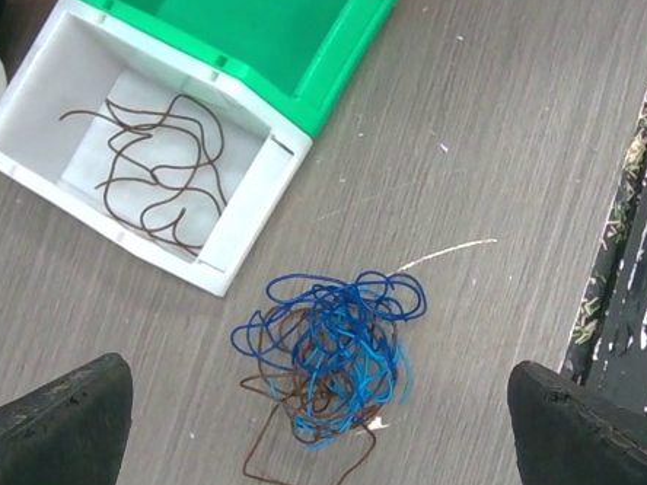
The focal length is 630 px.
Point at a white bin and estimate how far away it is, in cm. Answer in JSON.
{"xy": [93, 61], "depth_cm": 43.7}
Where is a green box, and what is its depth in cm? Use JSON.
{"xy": [270, 8], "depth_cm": 45.8}
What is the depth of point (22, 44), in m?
0.496
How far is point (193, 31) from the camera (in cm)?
46.6
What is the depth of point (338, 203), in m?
0.434
